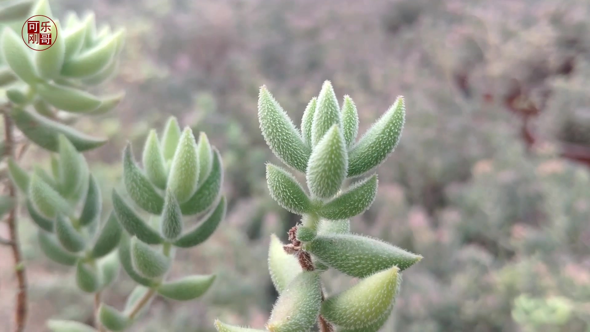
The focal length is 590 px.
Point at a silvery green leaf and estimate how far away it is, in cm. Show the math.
Location: (281, 133)
Endpoints: (260, 88), (303, 171)
Size in pixels = sqrt((303 - 260)**2 + (171 - 88)**2) = 93 px
Actual size ~ 1.4 cm
Depth = focal length * actual size / size in pixels = 590 * 1.4 / 93 = 8.9 cm
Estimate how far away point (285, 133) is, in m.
0.089
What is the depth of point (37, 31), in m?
0.126
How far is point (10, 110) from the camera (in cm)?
11.4
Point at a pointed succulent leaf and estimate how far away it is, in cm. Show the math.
Location: (359, 254)
Endpoints: (304, 247), (418, 261)
Size in pixels = sqrt((418 - 304)**2 + (261 - 247)**2) = 115 px
Actual size ~ 1.7 cm
Depth = focal length * actual size / size in pixels = 590 * 1.7 / 115 = 8.7 cm
